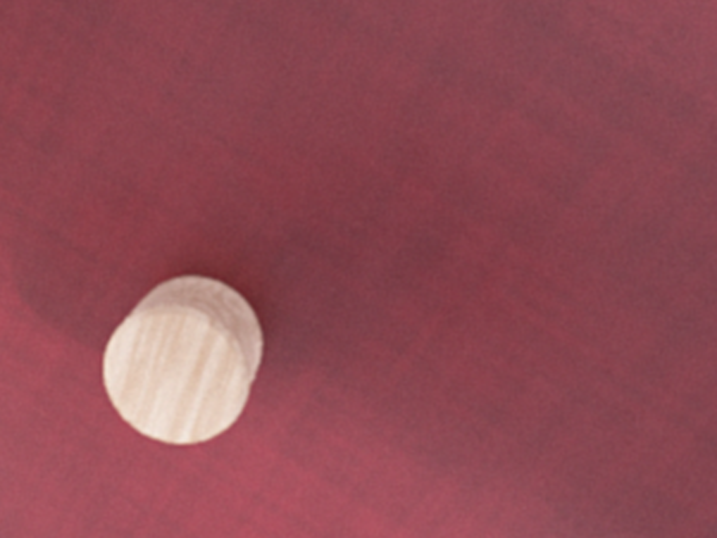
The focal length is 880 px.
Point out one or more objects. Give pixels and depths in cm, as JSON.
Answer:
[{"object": "cylinder", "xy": [184, 360], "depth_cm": 16.8}]

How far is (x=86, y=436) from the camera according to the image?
7.82 inches

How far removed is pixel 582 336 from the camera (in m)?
0.191

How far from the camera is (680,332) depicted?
19.0cm

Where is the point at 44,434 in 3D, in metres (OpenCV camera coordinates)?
(-0.074, 0.039, 0.199)

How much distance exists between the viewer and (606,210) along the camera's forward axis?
7.25 inches

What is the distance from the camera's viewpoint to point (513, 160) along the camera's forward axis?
0.182 meters

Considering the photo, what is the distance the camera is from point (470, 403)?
0.639ft

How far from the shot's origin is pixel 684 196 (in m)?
0.183

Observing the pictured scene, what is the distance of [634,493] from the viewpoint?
0.654 feet
